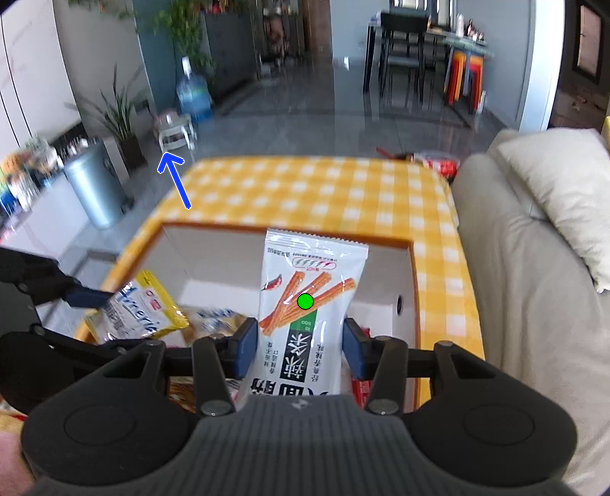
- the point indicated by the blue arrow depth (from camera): 169cm
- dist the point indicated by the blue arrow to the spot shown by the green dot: 193cm
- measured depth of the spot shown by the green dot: 14cm
